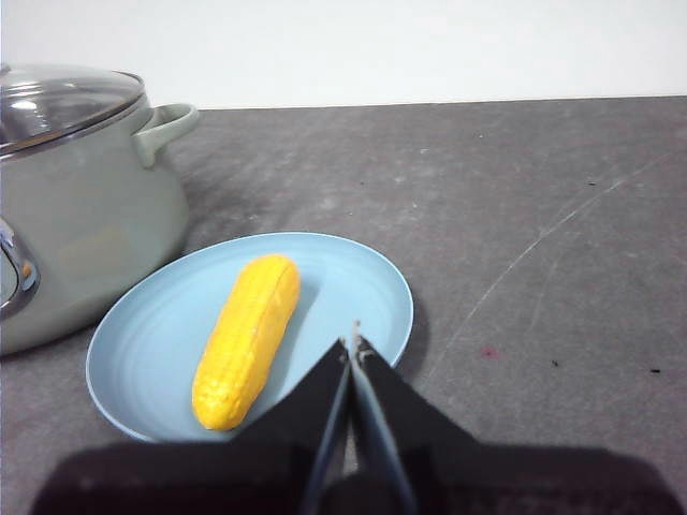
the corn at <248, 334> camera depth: 273 mm
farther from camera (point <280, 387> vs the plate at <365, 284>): The plate at <365, 284>
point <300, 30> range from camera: 706 mm
